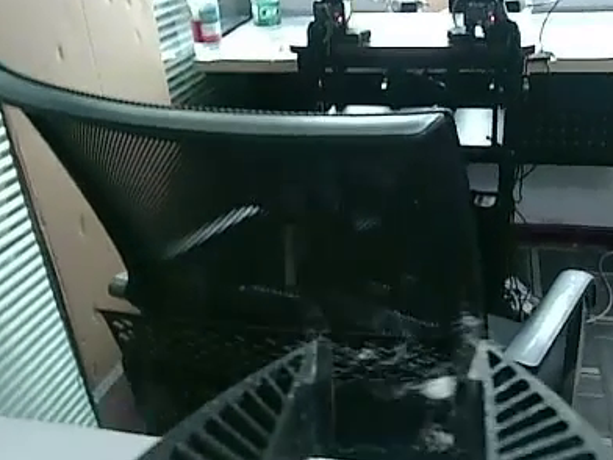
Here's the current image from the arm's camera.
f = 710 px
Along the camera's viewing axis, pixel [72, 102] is 0.616 m out.
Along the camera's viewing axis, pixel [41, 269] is 1.009 m out.
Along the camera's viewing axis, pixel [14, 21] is 0.919 m out.
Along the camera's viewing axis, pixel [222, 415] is 0.109 m out.
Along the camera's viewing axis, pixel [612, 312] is 1.762 m out.
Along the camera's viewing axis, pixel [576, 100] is 1.480 m out.
